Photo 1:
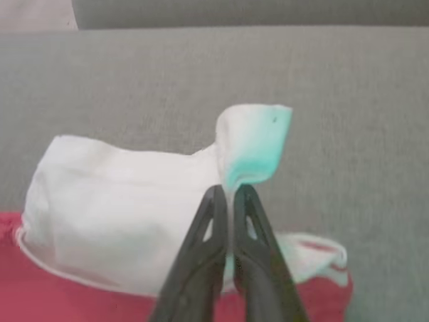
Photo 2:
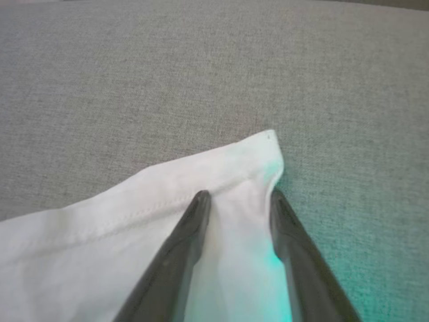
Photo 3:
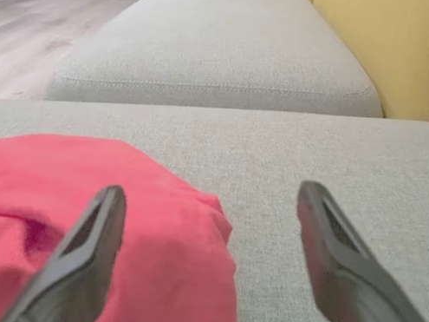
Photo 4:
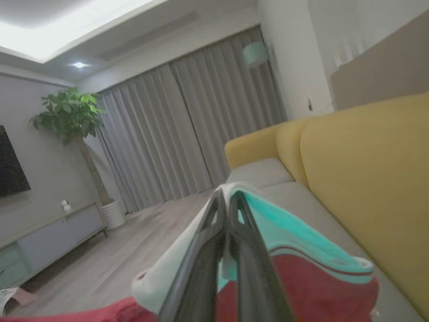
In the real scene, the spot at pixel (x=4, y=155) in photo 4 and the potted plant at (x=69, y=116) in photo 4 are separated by 91.7 cm, point to point.
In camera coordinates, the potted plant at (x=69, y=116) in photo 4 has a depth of 300.2 cm.
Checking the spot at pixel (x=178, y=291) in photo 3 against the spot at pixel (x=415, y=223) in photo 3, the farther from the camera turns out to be the spot at pixel (x=415, y=223) in photo 3.
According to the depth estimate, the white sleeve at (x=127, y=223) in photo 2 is 11.2 cm from the camera.
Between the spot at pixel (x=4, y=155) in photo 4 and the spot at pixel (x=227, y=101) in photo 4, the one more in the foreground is the spot at pixel (x=4, y=155) in photo 4.
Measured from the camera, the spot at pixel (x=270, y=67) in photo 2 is 12.5 cm away.
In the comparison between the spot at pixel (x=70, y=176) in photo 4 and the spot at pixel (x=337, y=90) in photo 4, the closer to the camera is the spot at pixel (x=337, y=90) in photo 4.
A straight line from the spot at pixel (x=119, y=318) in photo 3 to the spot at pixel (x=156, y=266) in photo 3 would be 2.1 cm long.
